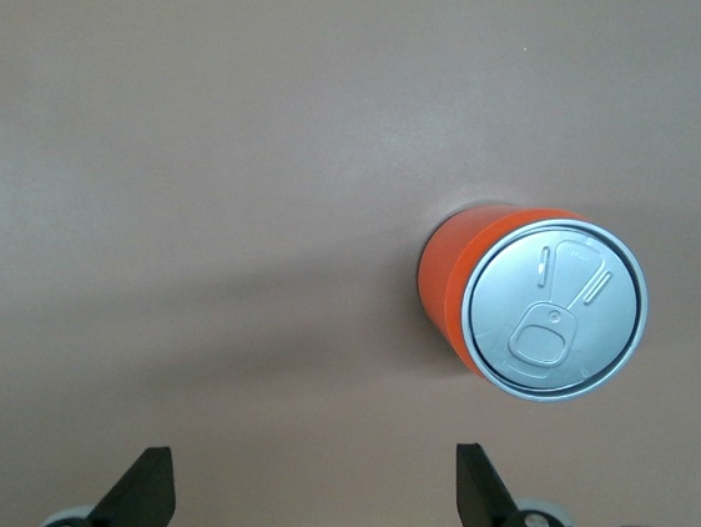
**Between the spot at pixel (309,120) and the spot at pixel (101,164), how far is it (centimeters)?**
roughly 26.7 centimeters

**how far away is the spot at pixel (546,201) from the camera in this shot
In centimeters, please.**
roughly 61.5 centimeters

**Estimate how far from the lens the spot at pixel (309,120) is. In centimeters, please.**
roughly 59.8 centimeters

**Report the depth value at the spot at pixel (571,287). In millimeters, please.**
roughly 423 millimeters

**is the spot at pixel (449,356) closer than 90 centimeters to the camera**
yep

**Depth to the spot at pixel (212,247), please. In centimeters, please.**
roughly 62.0 centimeters

